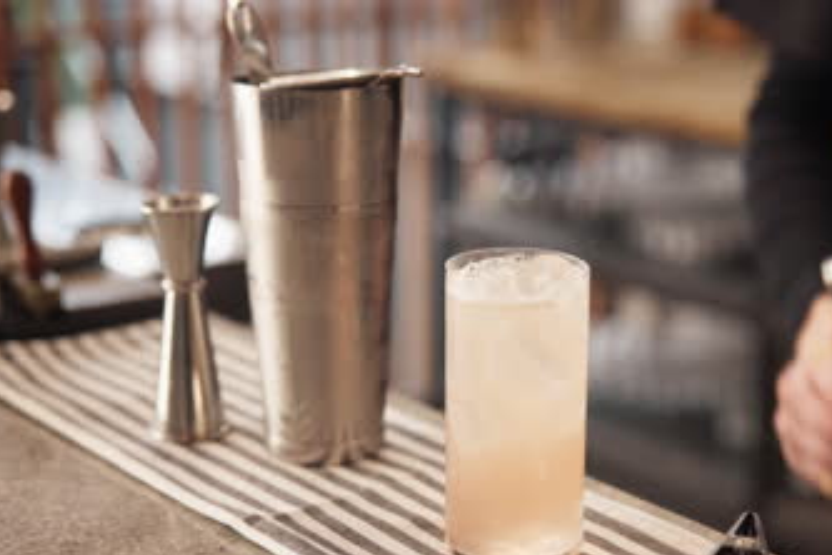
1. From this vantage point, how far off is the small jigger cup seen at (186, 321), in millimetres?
961 mm
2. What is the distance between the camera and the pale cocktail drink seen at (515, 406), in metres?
0.818 m
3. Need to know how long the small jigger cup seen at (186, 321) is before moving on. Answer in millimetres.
124 mm
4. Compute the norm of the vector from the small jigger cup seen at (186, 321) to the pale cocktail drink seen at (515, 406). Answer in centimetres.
22.1 cm
